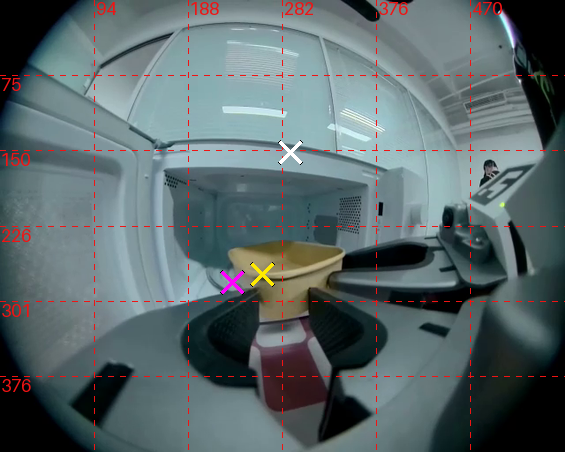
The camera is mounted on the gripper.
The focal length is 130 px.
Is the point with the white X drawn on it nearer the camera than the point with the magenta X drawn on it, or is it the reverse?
the point with the white X drawn on it
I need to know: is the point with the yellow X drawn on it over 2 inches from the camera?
yep
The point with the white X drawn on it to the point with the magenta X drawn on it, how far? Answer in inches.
approximately 9.4 inches
